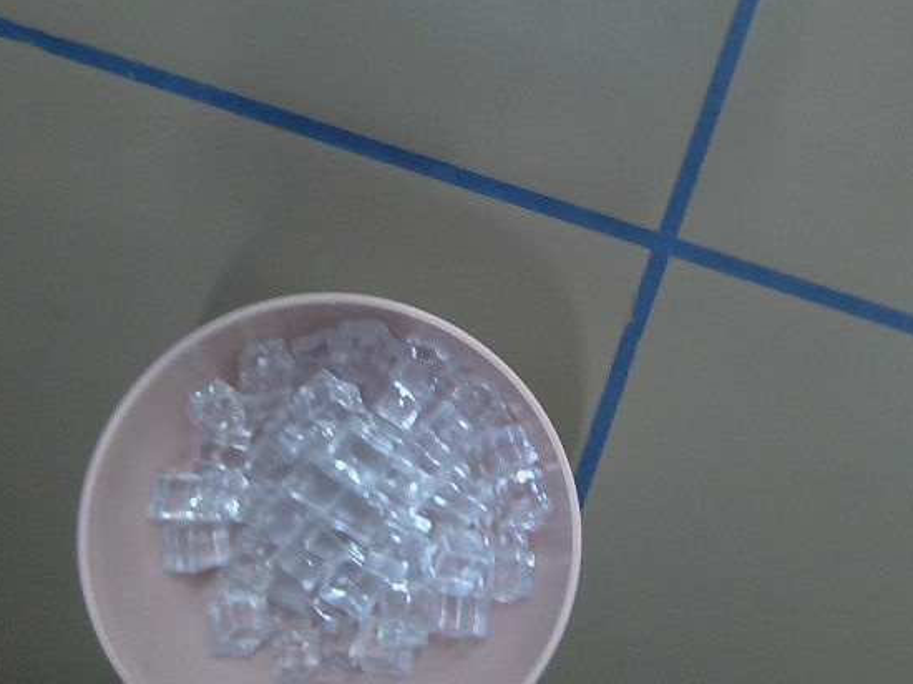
Operator: If the ice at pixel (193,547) were pushed a little toward the left edge of the frame, would it get farther from the centre?
Robot: yes
Operator: If the ice were knocked straight sideways toward the closer of the photo's left and right edges, which edge would it head for, right or left?
Robot: left
